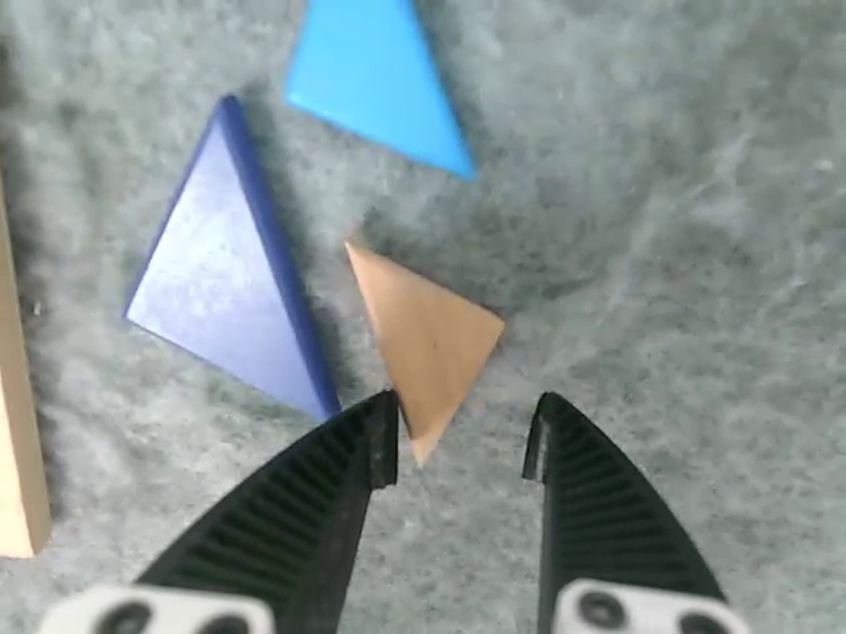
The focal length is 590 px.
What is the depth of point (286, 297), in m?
0.118
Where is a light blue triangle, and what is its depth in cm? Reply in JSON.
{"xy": [373, 77], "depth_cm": 9.8}
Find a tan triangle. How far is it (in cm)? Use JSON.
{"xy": [427, 337], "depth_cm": 11.9}
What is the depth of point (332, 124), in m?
0.108
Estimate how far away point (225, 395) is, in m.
0.135
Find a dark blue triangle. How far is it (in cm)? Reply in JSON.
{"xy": [231, 278], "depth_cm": 11.5}
